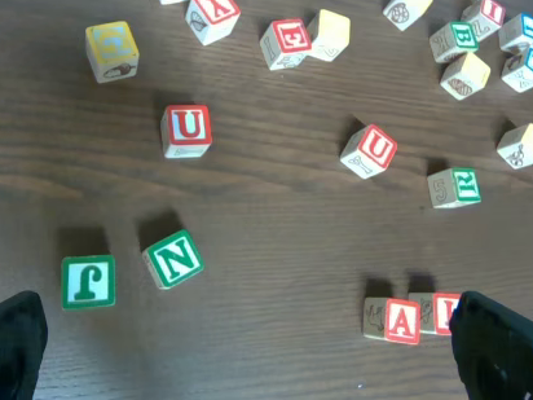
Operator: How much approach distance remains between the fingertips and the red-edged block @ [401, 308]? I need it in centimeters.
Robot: 16.5
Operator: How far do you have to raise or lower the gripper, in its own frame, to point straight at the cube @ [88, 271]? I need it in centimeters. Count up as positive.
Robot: -9.5
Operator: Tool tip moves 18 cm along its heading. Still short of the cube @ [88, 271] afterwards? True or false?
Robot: False.
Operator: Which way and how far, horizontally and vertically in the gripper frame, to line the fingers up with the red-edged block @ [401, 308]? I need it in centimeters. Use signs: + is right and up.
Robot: [+11.8, -16.1]
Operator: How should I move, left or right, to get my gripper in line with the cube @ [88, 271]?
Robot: left
